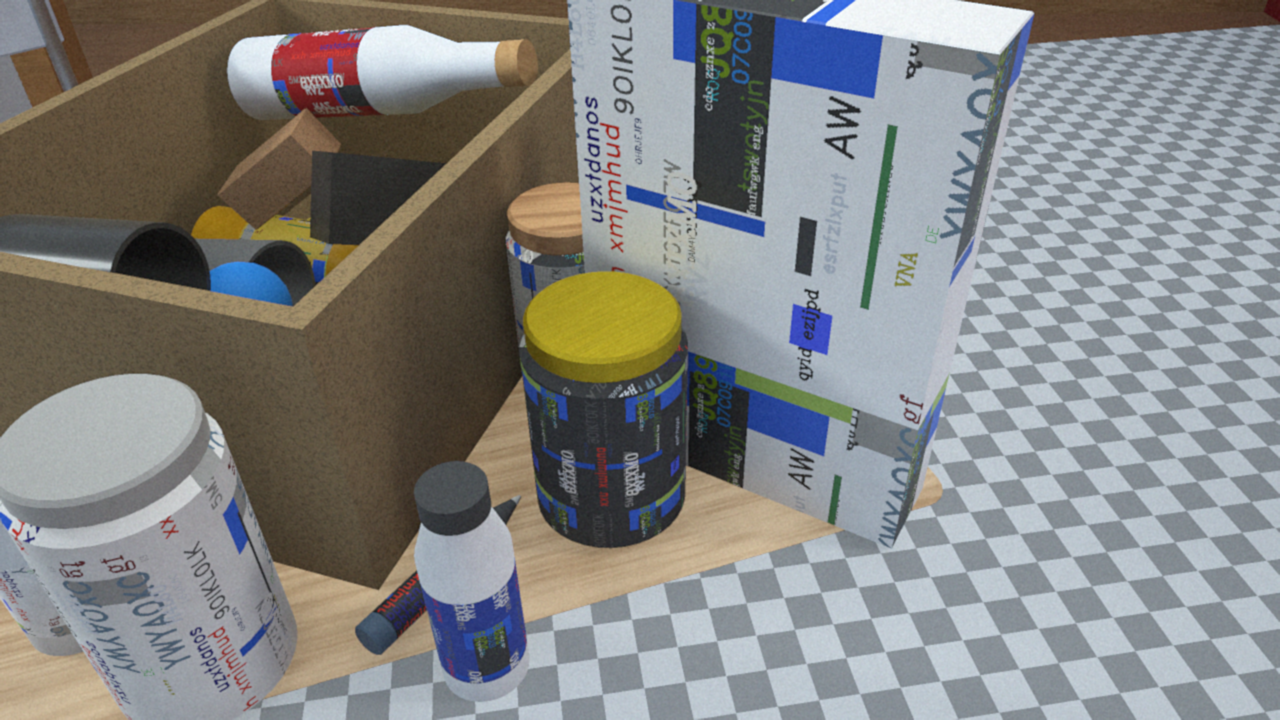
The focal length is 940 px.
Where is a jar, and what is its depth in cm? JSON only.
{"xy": [148, 547], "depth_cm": 36.0}
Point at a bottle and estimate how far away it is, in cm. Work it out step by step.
Pixel: (368, 71)
Opposite edges: (380, 27), (385, 114)
Size in pixels = sqrt((385 - 380)^2 + (114 - 27)^2) = 87 px
True size: about 5.8 cm
Distance from the camera = focal length * true size / size in pixels = 940 * 5.8 / 87 = 62.7 cm
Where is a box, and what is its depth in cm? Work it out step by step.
Pixel: (277, 170)
Opposite edges: (234, 209), (327, 131)
Size in pixels = sqrt((327 - 234)^2 + (209 - 131)^2) = 121 px
True size: about 8.6 cm
Distance from the camera = focal length * true size / size in pixels = 940 * 8.6 / 121 = 66.8 cm
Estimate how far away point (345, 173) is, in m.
0.601
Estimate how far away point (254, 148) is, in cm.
76.4
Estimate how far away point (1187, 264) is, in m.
0.733
